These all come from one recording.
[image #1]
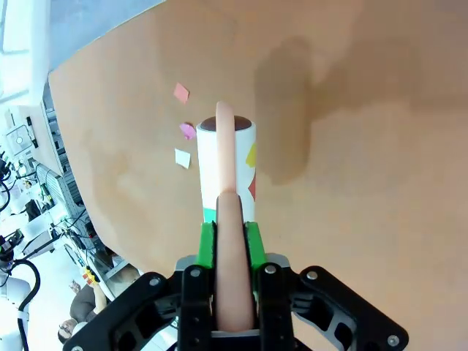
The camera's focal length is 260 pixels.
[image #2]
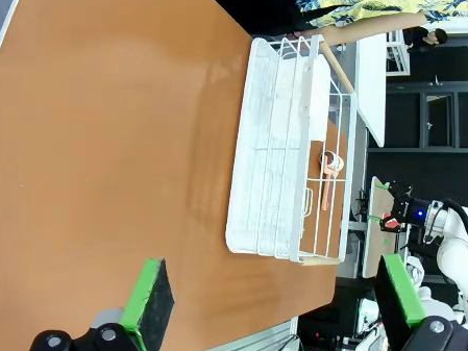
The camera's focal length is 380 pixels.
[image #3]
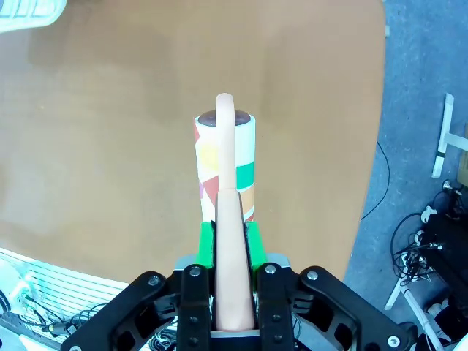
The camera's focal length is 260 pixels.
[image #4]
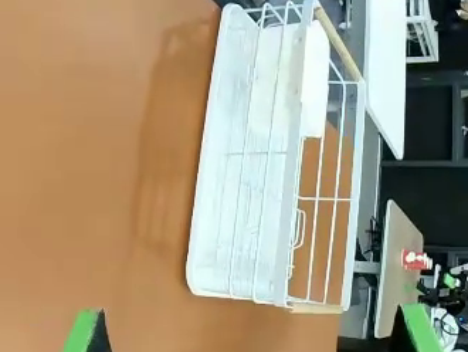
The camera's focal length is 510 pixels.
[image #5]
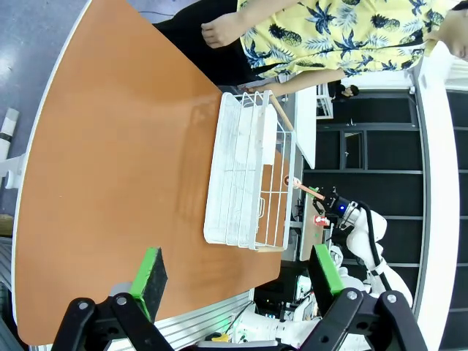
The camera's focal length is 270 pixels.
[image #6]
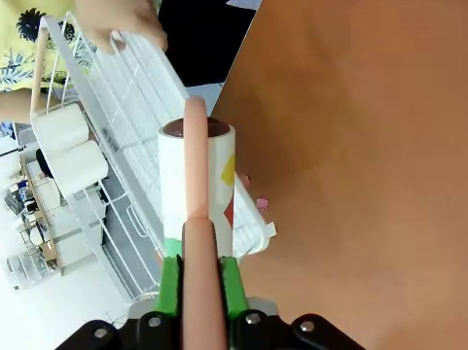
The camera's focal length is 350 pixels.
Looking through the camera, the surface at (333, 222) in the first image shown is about 25 cm away.
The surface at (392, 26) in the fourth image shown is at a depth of 169 cm.
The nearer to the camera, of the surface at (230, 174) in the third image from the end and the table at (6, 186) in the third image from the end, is the table at (6, 186) in the third image from the end.
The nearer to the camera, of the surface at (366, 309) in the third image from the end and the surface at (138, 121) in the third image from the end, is the surface at (138, 121) in the third image from the end.
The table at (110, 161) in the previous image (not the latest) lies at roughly 41 cm from the camera.
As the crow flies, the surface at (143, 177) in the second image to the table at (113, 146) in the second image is 6 cm.
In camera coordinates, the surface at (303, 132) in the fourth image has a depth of 66 cm.
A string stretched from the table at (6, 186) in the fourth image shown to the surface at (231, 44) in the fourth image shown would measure 41 cm.
